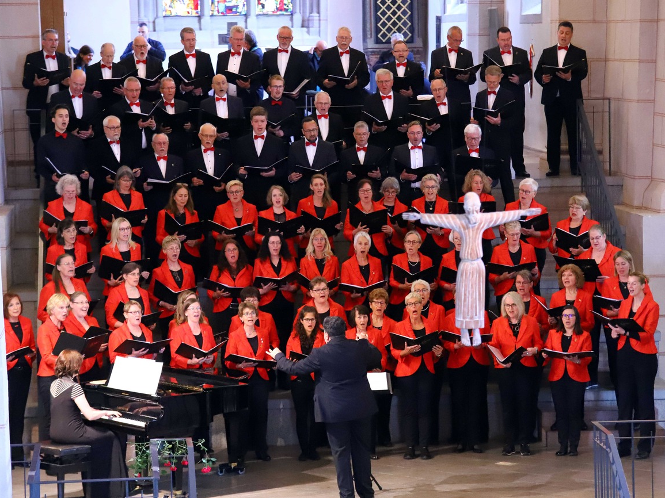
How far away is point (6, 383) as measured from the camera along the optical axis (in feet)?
40.3

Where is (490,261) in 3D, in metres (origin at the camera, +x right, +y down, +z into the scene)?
(1.28, 0.11, 18.56)

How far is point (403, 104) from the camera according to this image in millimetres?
20673

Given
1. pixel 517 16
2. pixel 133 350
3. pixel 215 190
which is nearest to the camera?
pixel 133 350

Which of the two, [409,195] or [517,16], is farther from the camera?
[517,16]

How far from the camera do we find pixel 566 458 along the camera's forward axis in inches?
694

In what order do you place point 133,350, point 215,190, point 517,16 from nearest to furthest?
point 133,350 < point 215,190 < point 517,16

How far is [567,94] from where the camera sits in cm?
2210

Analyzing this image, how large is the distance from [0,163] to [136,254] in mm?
3450

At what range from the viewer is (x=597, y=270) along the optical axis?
715 inches

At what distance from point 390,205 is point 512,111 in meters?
2.20

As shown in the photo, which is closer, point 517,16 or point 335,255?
point 335,255

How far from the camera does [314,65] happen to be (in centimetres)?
2611

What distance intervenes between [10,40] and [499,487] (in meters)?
7.98

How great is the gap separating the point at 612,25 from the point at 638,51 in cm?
158

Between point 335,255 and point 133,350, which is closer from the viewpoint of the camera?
point 133,350

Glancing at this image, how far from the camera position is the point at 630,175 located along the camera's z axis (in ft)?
70.6

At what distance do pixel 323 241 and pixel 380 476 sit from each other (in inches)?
87.9

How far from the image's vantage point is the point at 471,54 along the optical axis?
73.5 feet

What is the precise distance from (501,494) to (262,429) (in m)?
2.37

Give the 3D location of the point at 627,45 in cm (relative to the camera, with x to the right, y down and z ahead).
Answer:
(280, -193, 2169)

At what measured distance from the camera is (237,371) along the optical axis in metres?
17.5

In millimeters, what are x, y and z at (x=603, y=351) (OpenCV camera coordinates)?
(2368, 892, 19973)
